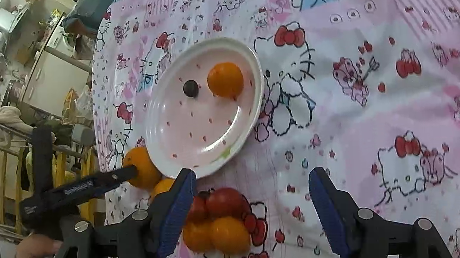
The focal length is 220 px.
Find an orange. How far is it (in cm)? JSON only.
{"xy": [224, 78], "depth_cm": 24.7}
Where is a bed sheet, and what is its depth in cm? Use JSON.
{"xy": [387, 12], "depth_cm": 18.3}
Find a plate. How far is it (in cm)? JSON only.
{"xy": [199, 132], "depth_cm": 28.2}
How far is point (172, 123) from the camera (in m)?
0.311
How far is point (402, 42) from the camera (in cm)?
17.3
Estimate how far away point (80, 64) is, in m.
1.978
